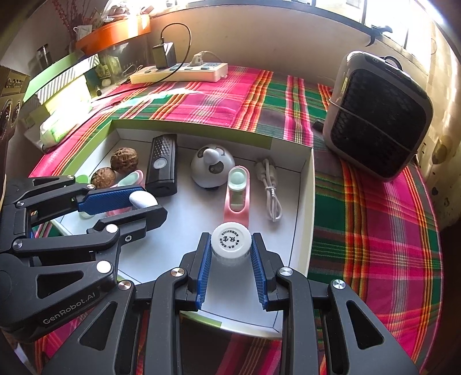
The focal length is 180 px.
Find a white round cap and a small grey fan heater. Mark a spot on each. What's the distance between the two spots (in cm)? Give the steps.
White round cap: pixel (231, 240), depth ≈ 11.2 cm
Small grey fan heater: pixel (372, 142), depth ≈ 13.6 cm
Offset across the image ≈ 17.1 cm
Depth offset = 13.6 - 11.2 = 2.4 cm
Straight-line distance = sqrt(offset across the image^2 + depth offset^2) = sqrt(17.1^2 + 2.4^2) = 17.3 cm
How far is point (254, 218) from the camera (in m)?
0.142
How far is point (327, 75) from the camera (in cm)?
34.8
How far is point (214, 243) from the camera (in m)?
0.111
